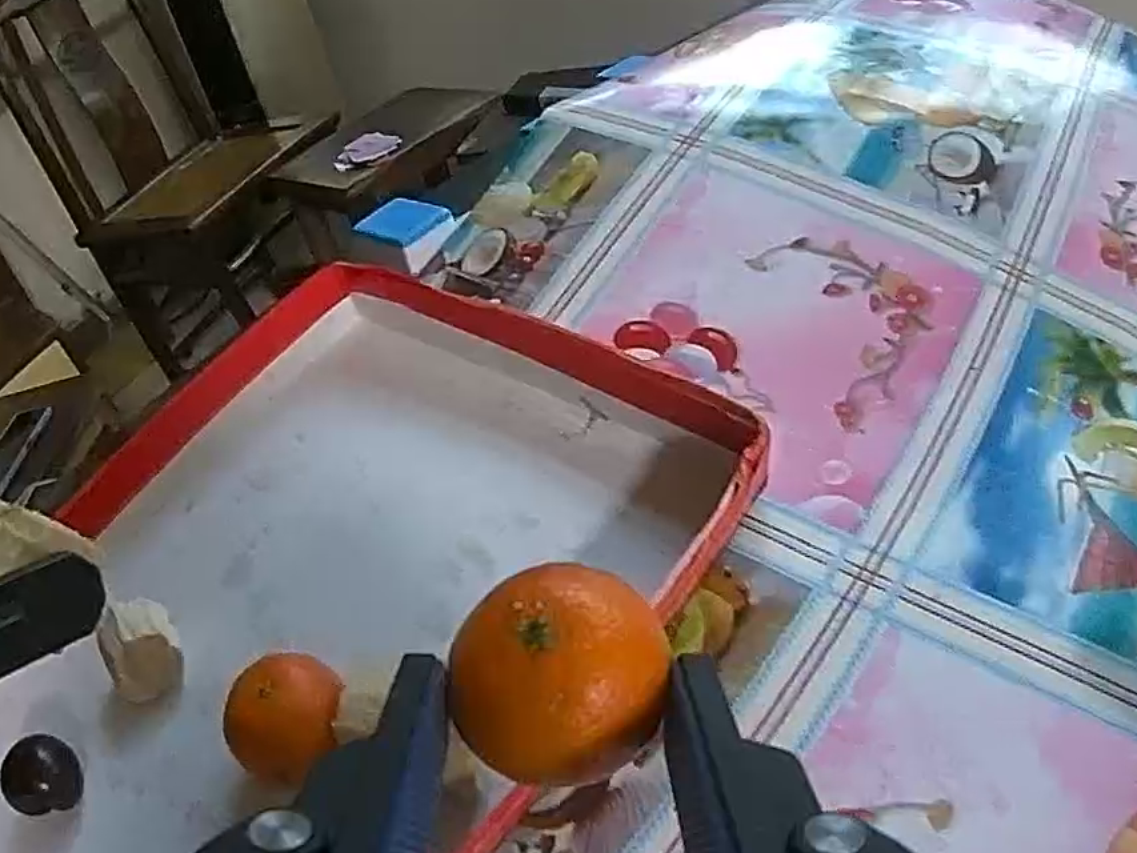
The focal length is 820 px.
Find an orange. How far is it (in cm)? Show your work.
Location: (563, 659)
Edges: (559, 563), (559, 784)
Size in the image = 784 - 563 = 221 px
Physical size: about 3.2 cm
Distance from the camera = focal length * physical size / size in the image = 820 * 3.2 / 221 = 11.9 cm
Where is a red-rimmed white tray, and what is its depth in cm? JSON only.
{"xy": [385, 448], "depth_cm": 29.2}
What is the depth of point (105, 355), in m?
1.780
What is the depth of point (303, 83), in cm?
168.0
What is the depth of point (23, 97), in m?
1.242
